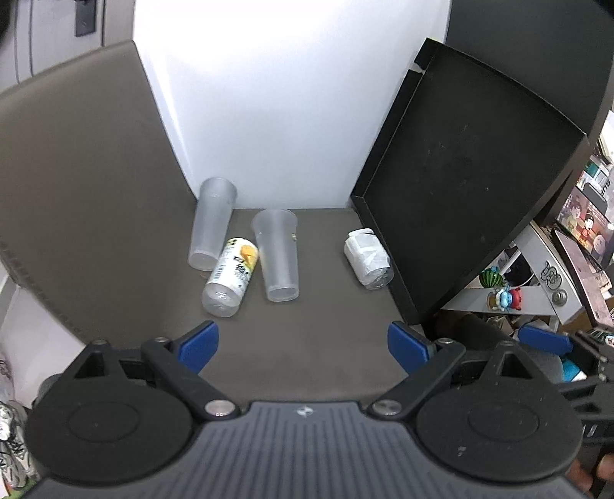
- Claim one says the black tray seen at 470,153 is the smaller object; claim two says the cup is the smaller object. Which is right, claim two or claim one?
- Claim two
- Should I tell someone to clear more table space for the black tray seen at 470,153 than for the cup?
- Yes
- If you counted objects on each side of the photo's vertical midline, which side's count, left or right, would leave out the black tray seen at 470,153?
- Left
